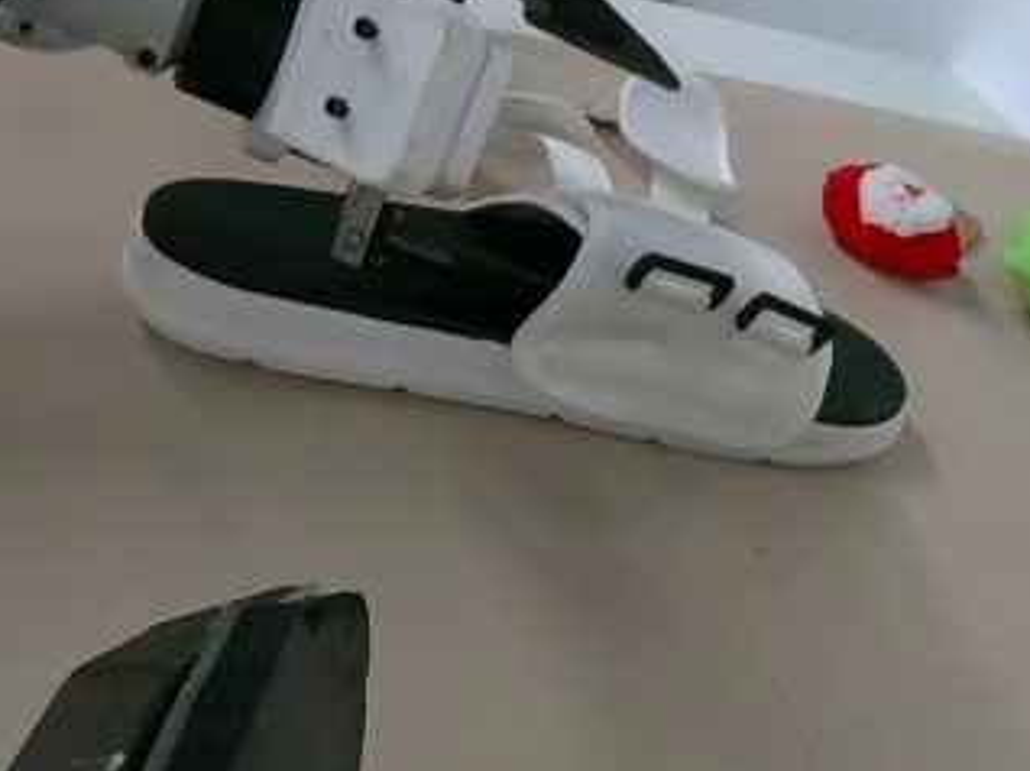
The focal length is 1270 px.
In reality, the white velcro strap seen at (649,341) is 69 millimetres wide.
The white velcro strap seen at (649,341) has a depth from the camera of 398 millimetres.
